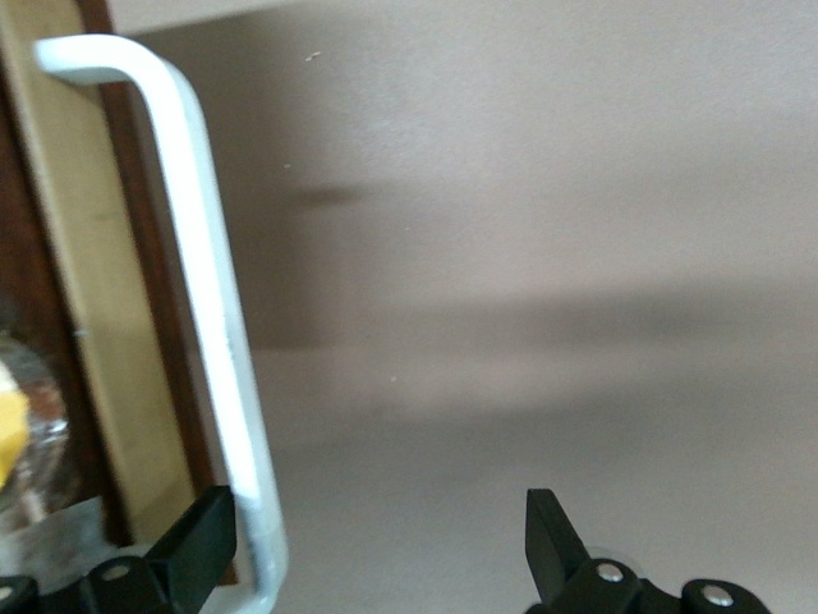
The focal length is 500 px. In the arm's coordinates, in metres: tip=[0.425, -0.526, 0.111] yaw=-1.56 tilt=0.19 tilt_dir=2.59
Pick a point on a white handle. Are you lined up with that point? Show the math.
White handle: at (90, 58)
Going straight down, the gripper lands at: (416, 369)
Offset right in the picture ≈ -0.074 m
Offset up in the picture ≈ 0.137 m
Picture right, in the arm's axes = (cos(yaw), sin(yaw)) = (cos(-1.56), sin(-1.56)) = (0.011, -1.000)
Picture up, in the arm's axes = (-sin(yaw), cos(yaw)) = (1.000, 0.011)
Move = offset right × picture right + offset up × picture up = -0.074 × (0.011, -1.000) + 0.137 × (1.000, 0.011) = (0.136, 0.076) m
New position = tip + move = (0.425, -0.526) + (0.136, 0.076) = (0.561, -0.450) m
Distance to move = √(0.136² + 0.076²) = 0.156 m
Lined up (within 0.02 m)? 0.156 ≥ 0.02, so no
